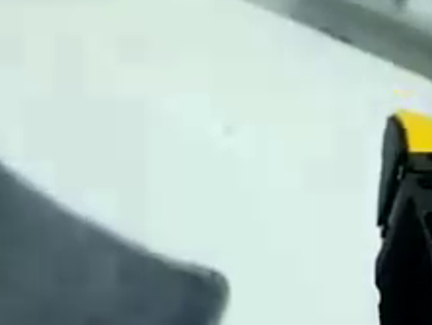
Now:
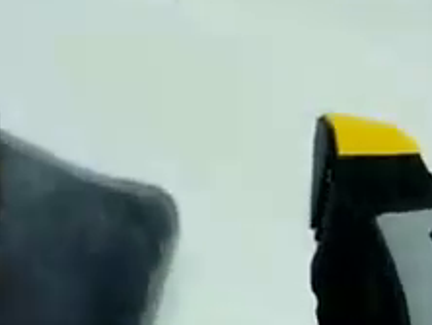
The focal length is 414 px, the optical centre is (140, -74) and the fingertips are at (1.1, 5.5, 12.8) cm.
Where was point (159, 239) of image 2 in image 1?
[207, 316]
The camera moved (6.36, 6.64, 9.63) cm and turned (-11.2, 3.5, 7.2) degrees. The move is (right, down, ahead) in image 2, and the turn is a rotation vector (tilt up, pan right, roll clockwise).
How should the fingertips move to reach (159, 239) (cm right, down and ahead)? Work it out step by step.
In image 1: (207, 316)
Lens distortion: too large to triangulate
Depth ≈ 15.9 cm
Right of the camera ≈ 0.9 cm
Down from the camera ≈ 15.2 cm
Offset = (right, down, depth) - fingertips = (0.9, 15.2, 15.9) - (1.1, 5.5, 12.8) = (-0.2, 9.7, 3.1) cm
Is that point where the fingertips would close? no
